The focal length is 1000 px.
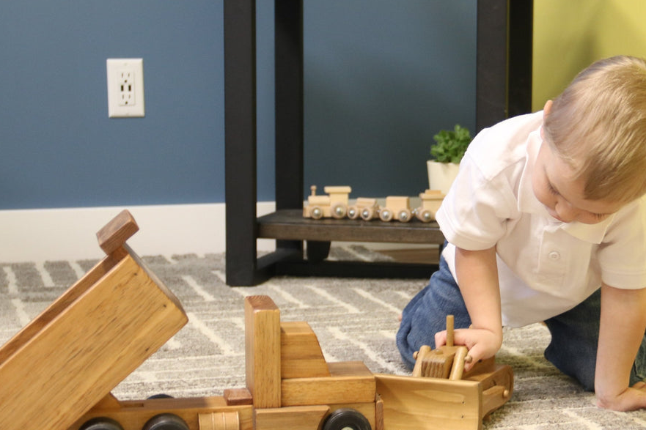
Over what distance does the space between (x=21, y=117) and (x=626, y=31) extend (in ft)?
3.79

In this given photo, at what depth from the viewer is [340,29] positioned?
2.08 metres

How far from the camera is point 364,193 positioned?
2117 millimetres

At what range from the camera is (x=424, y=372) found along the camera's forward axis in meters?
0.92

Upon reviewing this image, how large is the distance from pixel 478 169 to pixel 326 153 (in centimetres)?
114

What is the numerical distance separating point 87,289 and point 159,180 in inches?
48.7

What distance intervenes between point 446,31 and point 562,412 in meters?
1.28

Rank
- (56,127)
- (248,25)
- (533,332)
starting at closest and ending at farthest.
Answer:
(533,332)
(248,25)
(56,127)

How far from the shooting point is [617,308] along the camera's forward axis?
3.21ft

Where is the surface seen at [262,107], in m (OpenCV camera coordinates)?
(-0.12, -0.22, 2.08)

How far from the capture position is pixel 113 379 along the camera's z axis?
809mm

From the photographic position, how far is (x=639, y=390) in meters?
1.02

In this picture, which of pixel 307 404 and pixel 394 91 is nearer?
pixel 307 404

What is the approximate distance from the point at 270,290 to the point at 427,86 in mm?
701

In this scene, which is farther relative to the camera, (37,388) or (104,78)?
(104,78)

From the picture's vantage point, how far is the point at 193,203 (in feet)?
6.76

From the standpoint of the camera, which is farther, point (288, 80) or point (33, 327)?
point (288, 80)

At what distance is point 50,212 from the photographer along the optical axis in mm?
1992

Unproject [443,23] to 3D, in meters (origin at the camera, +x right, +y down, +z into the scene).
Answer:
(0.26, -0.41, 2.11)

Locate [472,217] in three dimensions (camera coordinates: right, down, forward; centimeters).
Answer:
(15, 0, 98)

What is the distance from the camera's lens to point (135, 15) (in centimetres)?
200

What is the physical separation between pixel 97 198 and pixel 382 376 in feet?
4.03

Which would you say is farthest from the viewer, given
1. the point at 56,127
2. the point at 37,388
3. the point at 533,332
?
the point at 56,127
